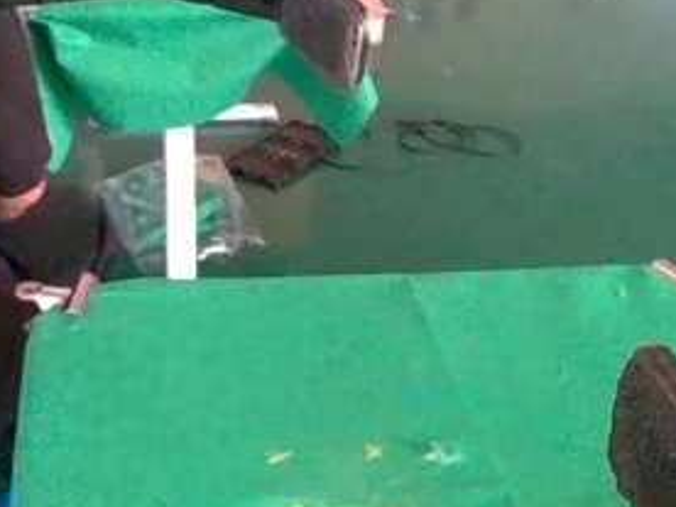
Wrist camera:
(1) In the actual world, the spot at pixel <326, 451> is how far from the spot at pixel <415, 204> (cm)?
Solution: 180.8 cm
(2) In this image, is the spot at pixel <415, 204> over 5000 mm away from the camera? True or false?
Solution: False.
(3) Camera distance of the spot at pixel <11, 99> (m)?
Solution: Its depth is about 0.957 m.
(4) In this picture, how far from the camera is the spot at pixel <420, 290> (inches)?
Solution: Its depth is about 36.9 in.
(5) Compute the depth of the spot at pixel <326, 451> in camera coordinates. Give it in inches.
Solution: The spot at pixel <326, 451> sits about 29.5 in away.
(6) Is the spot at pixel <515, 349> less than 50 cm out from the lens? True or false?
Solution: False.
